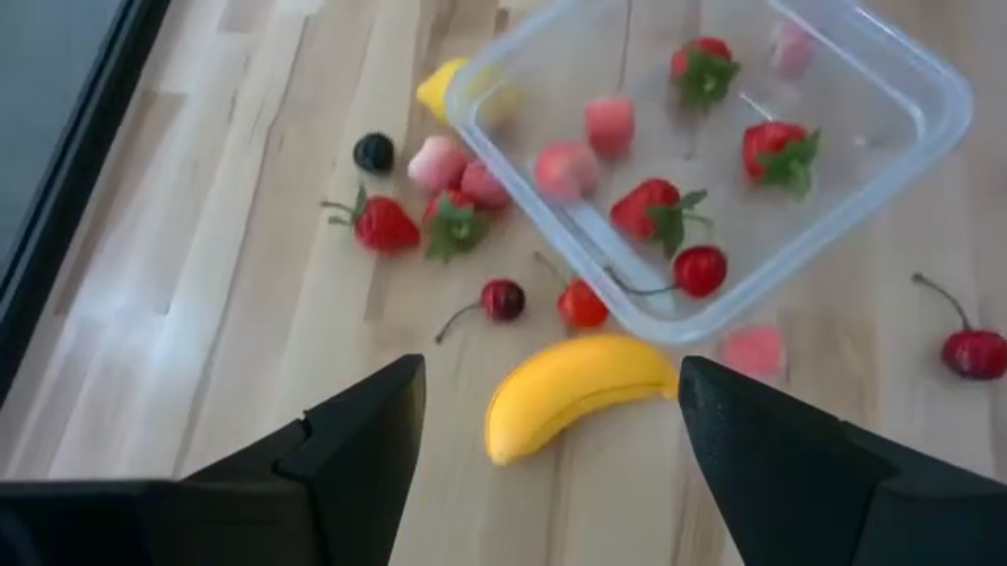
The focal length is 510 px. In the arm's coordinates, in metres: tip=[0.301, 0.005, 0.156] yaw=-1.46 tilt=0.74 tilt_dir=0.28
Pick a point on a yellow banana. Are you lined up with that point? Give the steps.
Yellow banana: at (573, 385)
Spot straight below the gripper: (578, 441)
Offset right in the image ≈ 0.000 m
Offset up in the image ≈ 0.021 m
Image right, in the arm's axes = (cos(yaw), sin(yaw)) = (cos(-1.46), sin(-1.46)) = (0.111, -0.994)
Image up, in the arm's axes = (-sin(yaw), cos(yaw)) = (0.994, 0.111)
Move = offset right × image right + offset up × image up = 0.000 × (0.111, -0.994) + 0.021 × (0.994, 0.111) = (0.021, 0.002) m
Goal = tip + move = (0.301, 0.005) + (0.021, 0.002) = (0.322, 0.007) m
Distance to move = √(0.021² + 0.002²) = 0.021 m
Lined up (within 0.02 m)? 0.021 ≥ 0.02, so no
